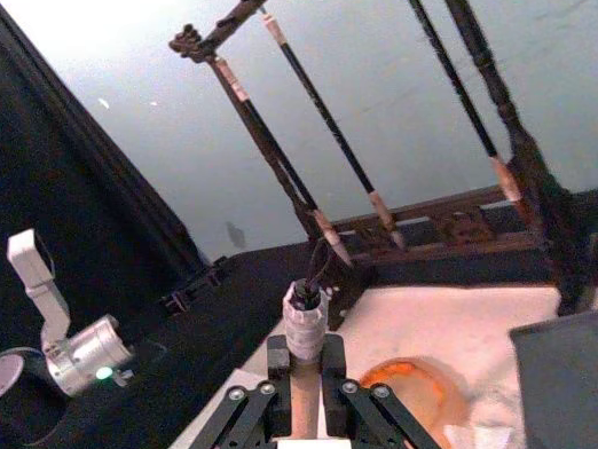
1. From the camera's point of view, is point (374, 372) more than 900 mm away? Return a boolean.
False
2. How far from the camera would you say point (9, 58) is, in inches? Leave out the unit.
38.6
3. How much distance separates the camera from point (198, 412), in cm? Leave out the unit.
54.1
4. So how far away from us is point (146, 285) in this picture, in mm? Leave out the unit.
1074
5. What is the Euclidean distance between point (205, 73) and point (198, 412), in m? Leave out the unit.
0.511
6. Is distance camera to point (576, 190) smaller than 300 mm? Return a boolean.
False
